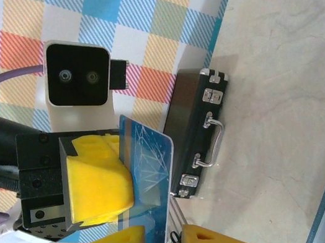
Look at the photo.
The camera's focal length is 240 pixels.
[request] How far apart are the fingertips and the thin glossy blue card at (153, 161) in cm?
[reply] 3.0 centimeters
